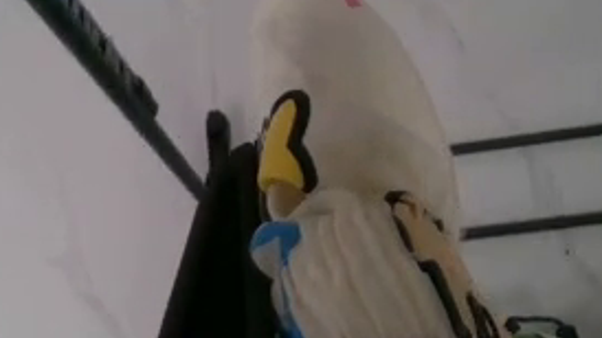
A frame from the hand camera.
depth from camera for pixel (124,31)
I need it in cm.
135.9 centimetres
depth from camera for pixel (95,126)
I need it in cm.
130.3 centimetres
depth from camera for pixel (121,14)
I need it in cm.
137.5 centimetres
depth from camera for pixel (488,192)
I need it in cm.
119.7 centimetres
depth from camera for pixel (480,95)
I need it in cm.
125.0 centimetres
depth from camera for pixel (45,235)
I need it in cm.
124.2 centimetres
